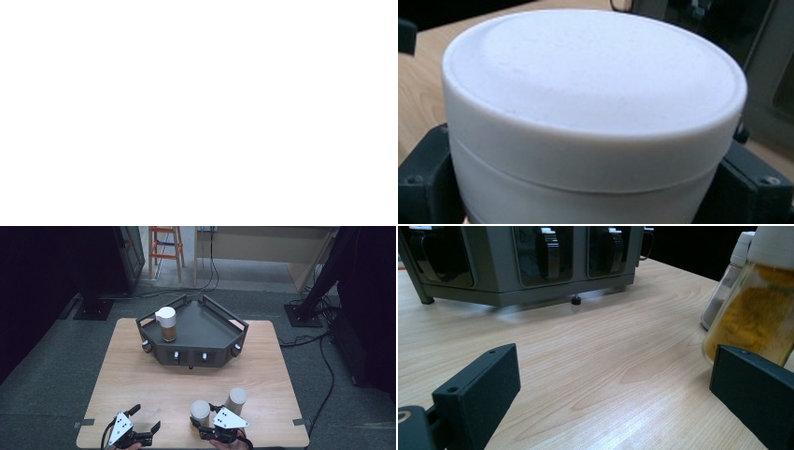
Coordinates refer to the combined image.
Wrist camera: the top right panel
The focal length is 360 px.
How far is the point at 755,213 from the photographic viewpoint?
73 millimetres

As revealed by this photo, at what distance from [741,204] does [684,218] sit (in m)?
0.013

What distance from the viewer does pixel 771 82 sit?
0.279 metres

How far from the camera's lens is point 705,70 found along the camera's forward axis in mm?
73

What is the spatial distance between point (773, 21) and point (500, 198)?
256 mm

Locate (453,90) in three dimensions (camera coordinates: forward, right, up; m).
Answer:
(0.057, -0.024, 0.004)

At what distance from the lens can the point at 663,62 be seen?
7.3 cm

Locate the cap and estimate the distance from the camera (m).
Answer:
[594, 88], 0.061 m

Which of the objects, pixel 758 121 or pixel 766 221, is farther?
pixel 758 121

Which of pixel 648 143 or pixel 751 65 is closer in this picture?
pixel 648 143

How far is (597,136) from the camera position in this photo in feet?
0.169

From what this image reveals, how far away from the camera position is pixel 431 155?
0.074 meters

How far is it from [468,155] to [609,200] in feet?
0.084

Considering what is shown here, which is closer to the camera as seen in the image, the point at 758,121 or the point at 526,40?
the point at 526,40

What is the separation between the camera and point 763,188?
7.2 centimetres

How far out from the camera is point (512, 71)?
6.2 cm

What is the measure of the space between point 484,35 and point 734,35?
247 mm

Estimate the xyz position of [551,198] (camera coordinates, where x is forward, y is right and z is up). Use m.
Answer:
(0.056, -0.007, -0.014)
